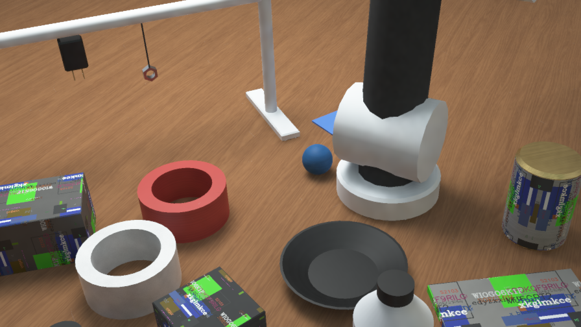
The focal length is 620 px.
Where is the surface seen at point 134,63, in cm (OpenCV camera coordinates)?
(-30.1, -19.4, 120.3)

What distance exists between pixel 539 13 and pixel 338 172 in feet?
2.55

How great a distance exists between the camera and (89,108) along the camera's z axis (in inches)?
41.62

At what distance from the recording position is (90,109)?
105.3 centimetres

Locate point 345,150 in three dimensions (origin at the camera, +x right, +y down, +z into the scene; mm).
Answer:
(68, -16, 773)

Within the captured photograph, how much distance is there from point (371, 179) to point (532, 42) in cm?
61.9

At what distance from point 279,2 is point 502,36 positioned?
512mm

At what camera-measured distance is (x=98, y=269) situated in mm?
701

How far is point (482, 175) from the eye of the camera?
33.68 inches

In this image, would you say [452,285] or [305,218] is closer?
[452,285]

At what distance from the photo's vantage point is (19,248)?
710 millimetres

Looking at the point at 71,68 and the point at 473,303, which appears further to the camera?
the point at 71,68

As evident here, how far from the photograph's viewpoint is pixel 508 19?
131.7 cm

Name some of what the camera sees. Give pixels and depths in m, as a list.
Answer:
- plate (339, 262): 0.718 m
- can (542, 195): 0.680 m
- nut (150, 77): 0.897 m

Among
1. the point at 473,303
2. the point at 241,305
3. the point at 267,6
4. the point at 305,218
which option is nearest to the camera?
the point at 241,305

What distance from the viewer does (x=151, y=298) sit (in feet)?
2.17

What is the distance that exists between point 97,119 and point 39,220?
35.7cm

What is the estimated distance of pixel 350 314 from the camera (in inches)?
25.90
